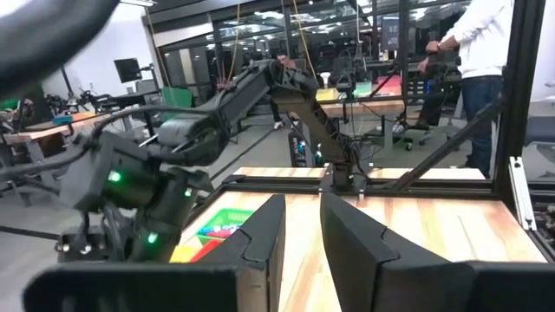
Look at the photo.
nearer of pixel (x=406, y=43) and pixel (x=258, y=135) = Pixel (x=406, y=43).
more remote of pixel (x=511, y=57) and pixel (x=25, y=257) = Pixel (x=25, y=257).
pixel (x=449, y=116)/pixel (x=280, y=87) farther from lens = Pixel (x=449, y=116).
